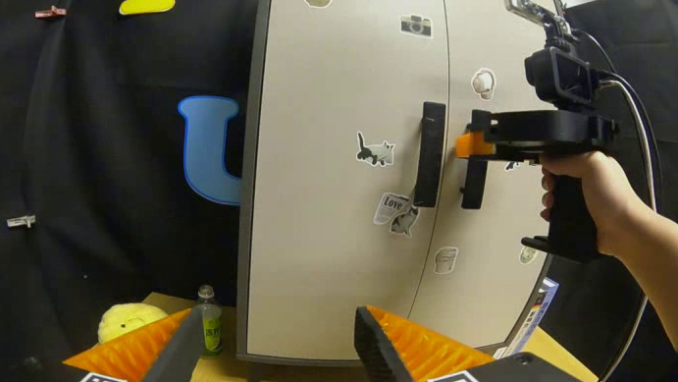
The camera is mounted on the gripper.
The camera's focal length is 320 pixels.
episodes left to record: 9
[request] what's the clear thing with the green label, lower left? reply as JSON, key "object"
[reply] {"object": "bottle"}
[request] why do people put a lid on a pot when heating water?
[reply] It keeps the heat in, so the water boils faster.
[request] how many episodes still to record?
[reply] 9 episodes
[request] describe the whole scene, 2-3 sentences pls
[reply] A pale two-door cabinet with black handles and several stickers stands in front of black fabric. On the right, a hand holds a black gripper device with an orange tip up at one of the handles. Two more orange gripper fingers show at the bottom edge, with a bottle and a yellow plush near the cabinet's left side.
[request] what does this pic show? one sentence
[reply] A person holds a handheld gripper up to the handle of a pale, sticker-covered two-door cabinet.
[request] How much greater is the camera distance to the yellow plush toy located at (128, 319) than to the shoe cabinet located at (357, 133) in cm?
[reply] 10.4
